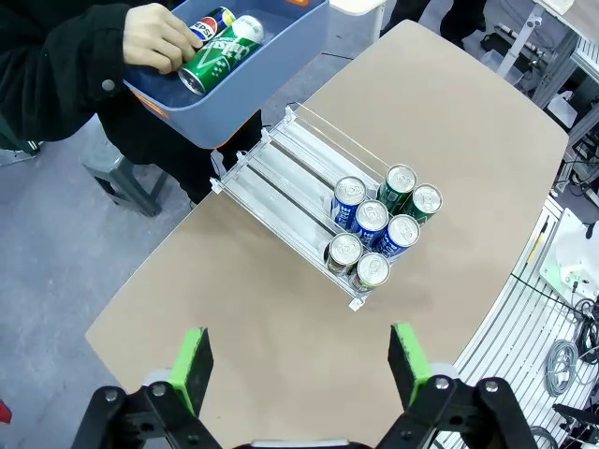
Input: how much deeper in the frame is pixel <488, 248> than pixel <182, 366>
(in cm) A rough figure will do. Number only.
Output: 52
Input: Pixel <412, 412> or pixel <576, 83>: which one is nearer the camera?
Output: pixel <412, 412>
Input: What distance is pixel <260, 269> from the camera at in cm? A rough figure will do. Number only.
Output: 63
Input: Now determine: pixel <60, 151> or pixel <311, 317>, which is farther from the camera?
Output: pixel <60, 151>
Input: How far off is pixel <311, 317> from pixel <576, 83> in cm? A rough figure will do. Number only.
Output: 226
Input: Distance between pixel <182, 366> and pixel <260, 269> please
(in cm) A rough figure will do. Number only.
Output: 52
